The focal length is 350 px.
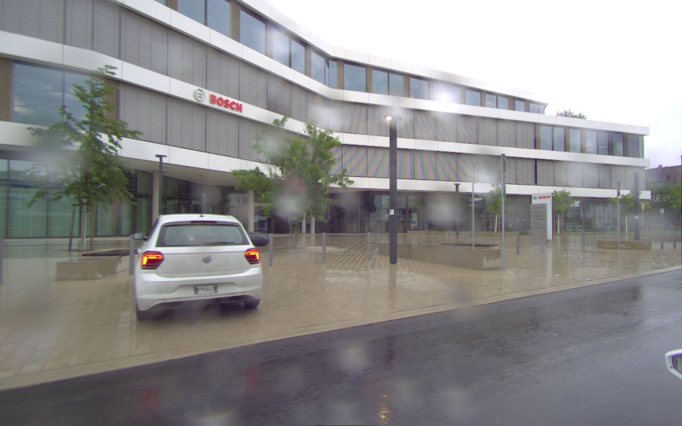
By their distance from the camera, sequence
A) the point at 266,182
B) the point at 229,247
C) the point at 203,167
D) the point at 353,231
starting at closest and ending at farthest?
the point at 229,247
the point at 266,182
the point at 203,167
the point at 353,231

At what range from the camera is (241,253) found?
5042mm

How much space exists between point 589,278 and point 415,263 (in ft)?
16.6

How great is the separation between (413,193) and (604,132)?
94.6 ft

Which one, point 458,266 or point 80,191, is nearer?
point 458,266

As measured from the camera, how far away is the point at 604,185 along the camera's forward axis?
4555 cm

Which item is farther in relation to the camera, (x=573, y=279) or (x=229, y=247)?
(x=573, y=279)

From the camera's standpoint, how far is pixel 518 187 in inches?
1626

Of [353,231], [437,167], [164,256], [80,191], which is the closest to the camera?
[164,256]

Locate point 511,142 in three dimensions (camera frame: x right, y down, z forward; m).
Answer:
(20.04, -8.42, 41.68)

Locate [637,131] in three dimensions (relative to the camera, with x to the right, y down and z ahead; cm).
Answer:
(4019, -1100, 4786)

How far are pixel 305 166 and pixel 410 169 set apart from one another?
2295 centimetres

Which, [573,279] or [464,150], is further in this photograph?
[464,150]

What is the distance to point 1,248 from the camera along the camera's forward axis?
7.12 meters

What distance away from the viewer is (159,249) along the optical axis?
179 inches

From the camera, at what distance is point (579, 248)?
1755 centimetres

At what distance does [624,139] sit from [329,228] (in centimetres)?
4178

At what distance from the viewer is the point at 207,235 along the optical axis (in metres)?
4.81

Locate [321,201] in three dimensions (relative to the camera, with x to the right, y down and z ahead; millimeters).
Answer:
(-1031, -627, 16508)

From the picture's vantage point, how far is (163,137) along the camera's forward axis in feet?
72.5

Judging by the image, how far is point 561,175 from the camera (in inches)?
1722

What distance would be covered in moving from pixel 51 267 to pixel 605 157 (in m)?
56.2

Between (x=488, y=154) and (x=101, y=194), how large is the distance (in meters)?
38.3
